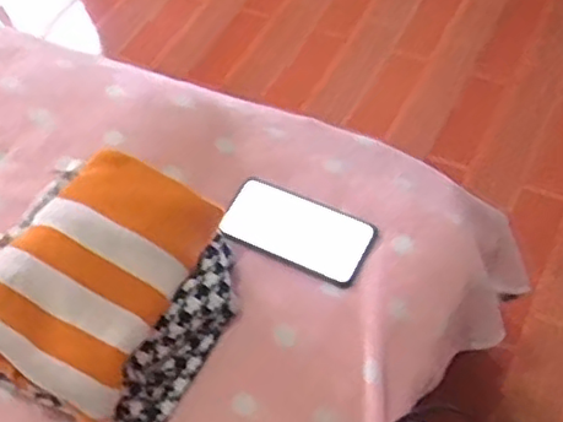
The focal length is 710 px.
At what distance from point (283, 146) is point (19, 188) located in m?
0.298

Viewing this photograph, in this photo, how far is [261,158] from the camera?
0.829 m

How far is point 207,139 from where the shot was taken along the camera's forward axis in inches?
32.77

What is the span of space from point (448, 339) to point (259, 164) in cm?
29.3

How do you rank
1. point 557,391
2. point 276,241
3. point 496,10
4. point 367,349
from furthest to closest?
point 496,10 > point 557,391 > point 276,241 > point 367,349

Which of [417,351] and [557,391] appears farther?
[557,391]

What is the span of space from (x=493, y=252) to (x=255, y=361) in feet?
1.279

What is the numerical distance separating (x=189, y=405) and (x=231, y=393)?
4.1 centimetres

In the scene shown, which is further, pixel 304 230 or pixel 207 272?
pixel 304 230

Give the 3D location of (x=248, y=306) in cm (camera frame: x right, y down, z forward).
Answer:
(-3.2, 9.8, 73.1)

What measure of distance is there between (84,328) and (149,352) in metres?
0.072

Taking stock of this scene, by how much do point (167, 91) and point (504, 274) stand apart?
50.5 cm

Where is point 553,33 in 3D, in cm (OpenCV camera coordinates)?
(62.6, -40.5, 158.4)

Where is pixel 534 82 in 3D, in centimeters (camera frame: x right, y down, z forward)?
(61.3, -30.9, 167.2)

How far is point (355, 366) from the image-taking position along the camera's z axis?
2.248ft

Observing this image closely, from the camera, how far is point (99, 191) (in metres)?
0.704

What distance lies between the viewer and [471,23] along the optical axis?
1.840 metres

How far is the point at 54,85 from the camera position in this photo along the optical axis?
0.879 m

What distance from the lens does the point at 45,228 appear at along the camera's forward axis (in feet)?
2.224

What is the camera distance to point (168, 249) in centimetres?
69.6

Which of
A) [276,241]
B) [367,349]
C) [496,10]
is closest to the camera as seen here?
[367,349]

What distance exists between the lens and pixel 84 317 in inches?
25.04
